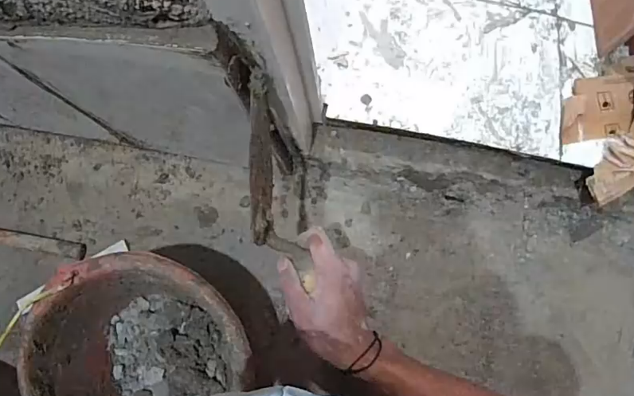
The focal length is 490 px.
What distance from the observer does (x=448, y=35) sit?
2.023 feet

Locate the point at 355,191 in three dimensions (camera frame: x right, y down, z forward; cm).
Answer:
(5.6, -0.9, 71.1)

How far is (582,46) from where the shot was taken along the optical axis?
606 millimetres

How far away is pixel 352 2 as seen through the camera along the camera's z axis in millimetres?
635

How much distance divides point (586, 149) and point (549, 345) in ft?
0.942

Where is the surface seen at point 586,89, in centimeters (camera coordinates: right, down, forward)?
(37.0, -13.9, 58.0)

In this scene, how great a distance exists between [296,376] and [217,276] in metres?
0.200

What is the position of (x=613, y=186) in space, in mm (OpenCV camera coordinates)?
(396, -9, 563)

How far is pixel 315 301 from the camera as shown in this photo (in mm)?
458

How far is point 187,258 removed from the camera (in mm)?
750

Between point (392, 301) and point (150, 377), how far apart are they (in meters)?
0.359

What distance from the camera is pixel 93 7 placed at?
29.9 cm

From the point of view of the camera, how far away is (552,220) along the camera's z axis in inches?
26.39

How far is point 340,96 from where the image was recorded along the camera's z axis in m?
0.613

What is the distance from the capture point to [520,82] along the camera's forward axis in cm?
60.1
